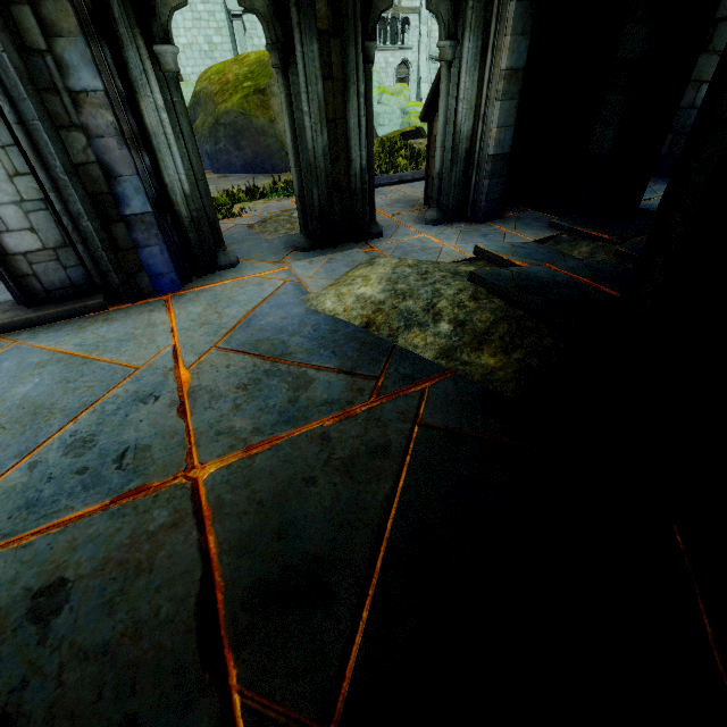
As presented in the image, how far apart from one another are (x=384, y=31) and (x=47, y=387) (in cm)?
4218

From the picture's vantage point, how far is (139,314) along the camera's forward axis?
3.90 metres

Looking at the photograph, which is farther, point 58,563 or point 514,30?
point 514,30

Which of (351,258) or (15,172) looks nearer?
(15,172)

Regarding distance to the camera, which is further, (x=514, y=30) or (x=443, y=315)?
(x=514, y=30)

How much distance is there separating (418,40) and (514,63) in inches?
1276

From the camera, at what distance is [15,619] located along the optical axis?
1.66 metres

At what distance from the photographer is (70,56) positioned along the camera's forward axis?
9.76 ft

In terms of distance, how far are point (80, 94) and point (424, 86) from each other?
34757 mm

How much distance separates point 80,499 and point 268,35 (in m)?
4.55

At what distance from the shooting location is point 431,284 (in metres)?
3.52

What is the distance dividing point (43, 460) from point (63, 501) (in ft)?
1.47

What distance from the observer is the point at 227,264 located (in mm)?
4703

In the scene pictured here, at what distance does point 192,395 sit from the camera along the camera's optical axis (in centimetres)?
282

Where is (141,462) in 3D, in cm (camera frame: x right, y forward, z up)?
(-142, 233, -64)

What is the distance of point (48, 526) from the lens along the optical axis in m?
2.01

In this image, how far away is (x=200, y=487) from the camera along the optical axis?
2158 mm

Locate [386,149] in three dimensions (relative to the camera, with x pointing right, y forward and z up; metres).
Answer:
(0.66, 10.23, 6.03)

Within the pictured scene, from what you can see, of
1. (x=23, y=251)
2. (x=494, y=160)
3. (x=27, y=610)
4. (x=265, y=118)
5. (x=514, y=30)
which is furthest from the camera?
(x=265, y=118)

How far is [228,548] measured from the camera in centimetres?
187

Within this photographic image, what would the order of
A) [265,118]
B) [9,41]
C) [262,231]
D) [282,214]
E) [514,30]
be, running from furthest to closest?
1. [265,118]
2. [282,214]
3. [262,231]
4. [514,30]
5. [9,41]

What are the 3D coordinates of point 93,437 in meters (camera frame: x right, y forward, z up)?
(-1.87, 2.51, -0.51)

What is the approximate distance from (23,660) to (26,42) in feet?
13.5
